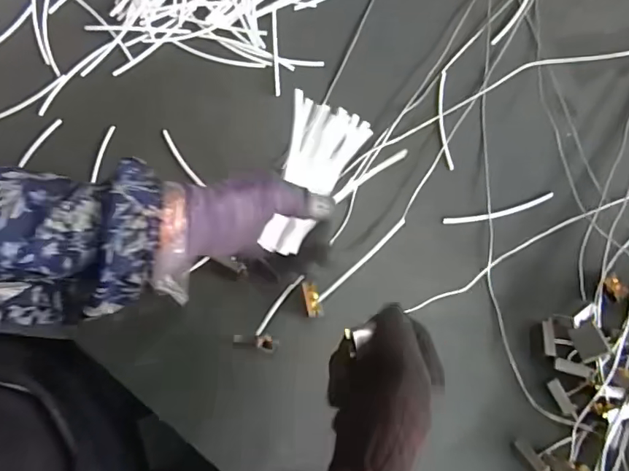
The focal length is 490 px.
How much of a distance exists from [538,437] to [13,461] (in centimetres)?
42.1

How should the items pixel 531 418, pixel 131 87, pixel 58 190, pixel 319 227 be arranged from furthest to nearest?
1. pixel 131 87
2. pixel 531 418
3. pixel 319 227
4. pixel 58 190

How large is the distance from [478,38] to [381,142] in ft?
0.615

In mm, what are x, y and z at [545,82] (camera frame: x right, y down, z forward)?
(269, -179, 571)

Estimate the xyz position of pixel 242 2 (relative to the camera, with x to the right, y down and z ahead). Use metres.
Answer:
(-0.088, -0.287, 0.604)

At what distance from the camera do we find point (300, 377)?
0.487m

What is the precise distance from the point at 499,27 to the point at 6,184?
55.4cm

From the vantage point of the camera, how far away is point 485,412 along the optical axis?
1.534ft

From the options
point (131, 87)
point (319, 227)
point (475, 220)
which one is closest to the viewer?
point (319, 227)

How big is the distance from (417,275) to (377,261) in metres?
0.045

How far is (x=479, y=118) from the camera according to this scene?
561mm

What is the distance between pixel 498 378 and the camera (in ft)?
1.544

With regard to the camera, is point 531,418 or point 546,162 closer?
point 531,418

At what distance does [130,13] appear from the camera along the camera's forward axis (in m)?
0.603

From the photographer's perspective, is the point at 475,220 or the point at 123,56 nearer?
the point at 475,220

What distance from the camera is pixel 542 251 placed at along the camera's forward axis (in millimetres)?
516

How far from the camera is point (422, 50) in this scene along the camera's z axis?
594 mm

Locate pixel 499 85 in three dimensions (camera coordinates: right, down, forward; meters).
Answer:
(0.213, -0.173, 0.566)

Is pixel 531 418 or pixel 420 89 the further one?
pixel 420 89

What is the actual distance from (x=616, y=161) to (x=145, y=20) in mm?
569

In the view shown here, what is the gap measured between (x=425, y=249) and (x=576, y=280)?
0.154 meters

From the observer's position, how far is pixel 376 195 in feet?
1.771

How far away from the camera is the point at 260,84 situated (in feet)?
1.899
